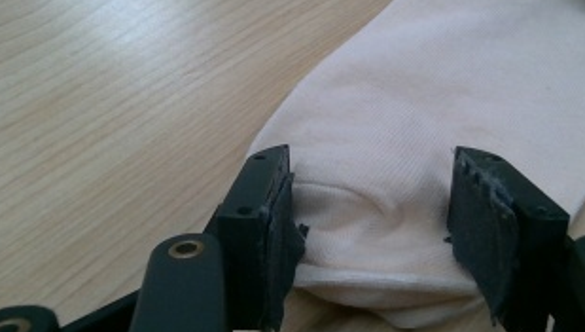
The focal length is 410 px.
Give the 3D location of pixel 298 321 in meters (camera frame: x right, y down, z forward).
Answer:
(0.002, 0.037, 0.097)

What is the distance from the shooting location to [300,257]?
9.0 cm

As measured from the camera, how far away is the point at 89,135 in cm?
13.3

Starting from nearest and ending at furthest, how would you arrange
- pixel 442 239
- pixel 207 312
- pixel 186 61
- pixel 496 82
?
1. pixel 207 312
2. pixel 442 239
3. pixel 496 82
4. pixel 186 61

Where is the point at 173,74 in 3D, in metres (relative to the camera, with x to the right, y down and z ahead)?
(-0.040, -0.031, 0.144)

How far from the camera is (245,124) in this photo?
131mm

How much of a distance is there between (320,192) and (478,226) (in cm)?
3.6

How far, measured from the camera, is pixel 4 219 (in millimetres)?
120

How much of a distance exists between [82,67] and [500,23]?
0.14 metres

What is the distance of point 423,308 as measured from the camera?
0.09 m

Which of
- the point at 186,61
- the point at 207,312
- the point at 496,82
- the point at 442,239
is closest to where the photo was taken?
the point at 207,312

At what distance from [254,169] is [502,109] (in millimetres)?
74

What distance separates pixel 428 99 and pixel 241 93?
6.0 centimetres

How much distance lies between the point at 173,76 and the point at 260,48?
0.03m

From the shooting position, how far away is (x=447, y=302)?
0.282 feet

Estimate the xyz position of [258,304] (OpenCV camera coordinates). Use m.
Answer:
(-0.006, 0.024, 0.072)

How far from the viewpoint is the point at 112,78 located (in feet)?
0.48

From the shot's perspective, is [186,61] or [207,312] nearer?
[207,312]

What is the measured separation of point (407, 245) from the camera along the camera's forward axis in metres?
0.09

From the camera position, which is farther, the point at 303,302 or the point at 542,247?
the point at 303,302

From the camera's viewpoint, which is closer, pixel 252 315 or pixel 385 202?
pixel 252 315

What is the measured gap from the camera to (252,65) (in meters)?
0.14
